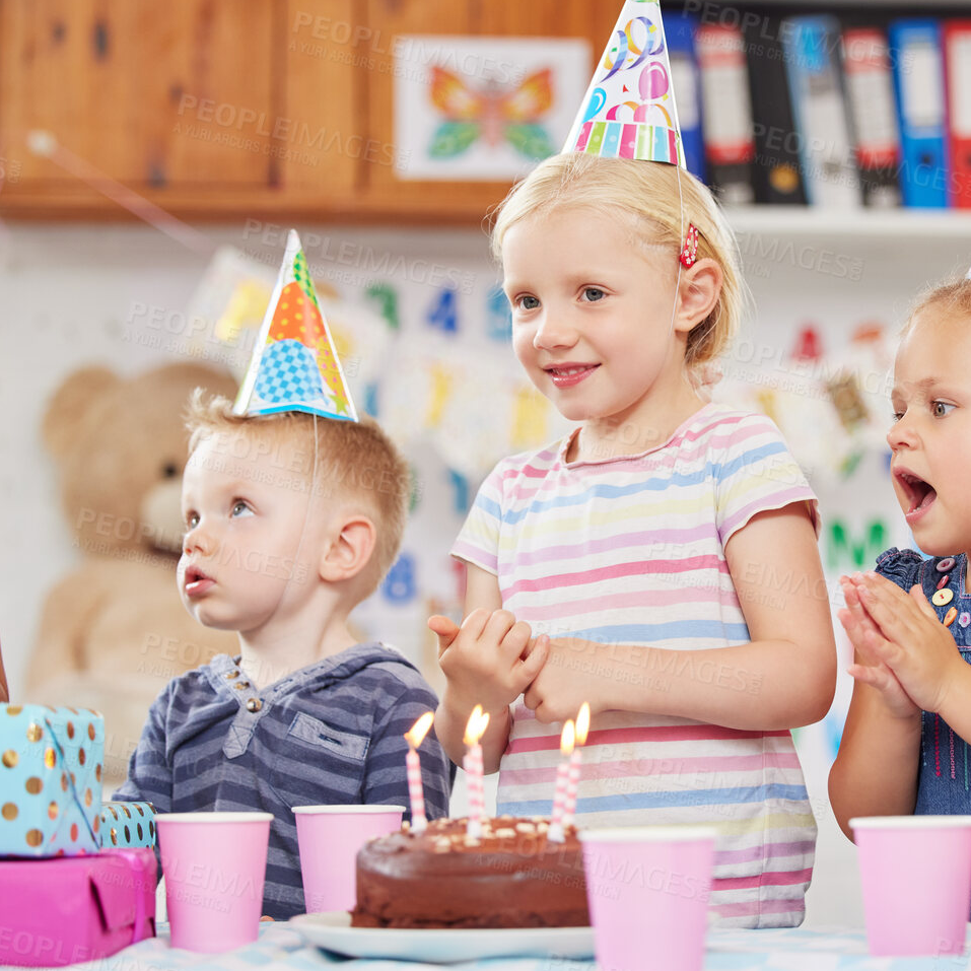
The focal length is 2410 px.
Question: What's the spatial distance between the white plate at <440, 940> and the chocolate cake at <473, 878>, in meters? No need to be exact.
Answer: About 0.06 m apart.

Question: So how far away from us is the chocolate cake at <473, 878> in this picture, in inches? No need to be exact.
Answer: That's 65 in.

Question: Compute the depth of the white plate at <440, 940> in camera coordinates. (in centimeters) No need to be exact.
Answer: Its depth is about 159 cm.

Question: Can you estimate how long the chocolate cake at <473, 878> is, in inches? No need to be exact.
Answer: Around 6 in, longest side.

